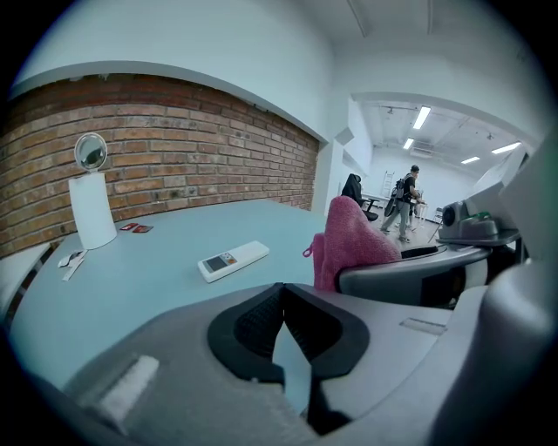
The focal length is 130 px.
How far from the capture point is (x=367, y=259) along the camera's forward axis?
8.6 centimetres

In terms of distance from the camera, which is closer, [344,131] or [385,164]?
[344,131]

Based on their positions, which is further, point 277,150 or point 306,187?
point 306,187

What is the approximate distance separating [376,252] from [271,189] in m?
1.029

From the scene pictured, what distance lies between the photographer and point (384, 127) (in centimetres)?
291.5

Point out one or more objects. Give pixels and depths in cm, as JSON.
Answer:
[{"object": "remote control", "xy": [233, 260], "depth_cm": 25.2}]

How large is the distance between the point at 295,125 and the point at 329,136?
59.4 centimetres

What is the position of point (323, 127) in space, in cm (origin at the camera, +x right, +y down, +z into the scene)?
(43.5, -98.7, 122.8)

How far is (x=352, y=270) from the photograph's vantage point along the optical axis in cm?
8.0

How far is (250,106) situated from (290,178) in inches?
27.28

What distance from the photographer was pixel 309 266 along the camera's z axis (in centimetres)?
28.5

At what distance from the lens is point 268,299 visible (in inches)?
3.14

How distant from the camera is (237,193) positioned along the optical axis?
83.3 cm

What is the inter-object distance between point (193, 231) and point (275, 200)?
2.673 feet

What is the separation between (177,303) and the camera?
15.3cm

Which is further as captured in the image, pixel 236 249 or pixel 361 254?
pixel 236 249

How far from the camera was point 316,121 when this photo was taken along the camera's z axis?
1.098 metres

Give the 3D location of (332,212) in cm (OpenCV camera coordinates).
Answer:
(4.4, -0.6, 11.3)
